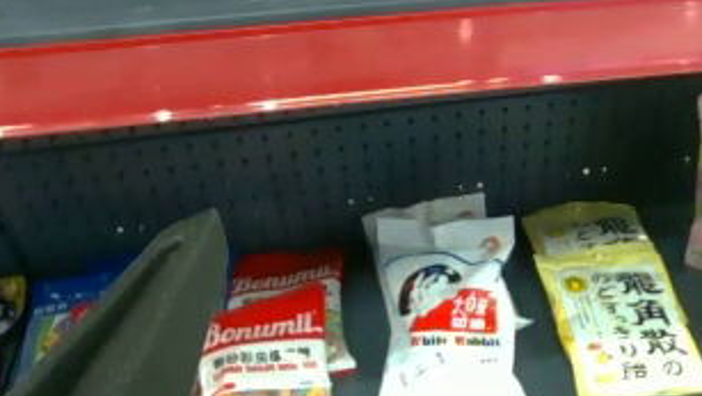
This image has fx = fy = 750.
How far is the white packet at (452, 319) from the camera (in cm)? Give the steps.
Physical size ≈ 12.9 cm
Endpoints: (389, 319), (517, 319)
Size in pixels = 517 − 389 = 128 px
Depth = focal length × physical size / size in pixels = 750 × 12.9 / 128 = 75.6 cm
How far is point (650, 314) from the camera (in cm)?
79.1
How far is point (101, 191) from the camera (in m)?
0.793
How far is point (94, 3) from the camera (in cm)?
37.2
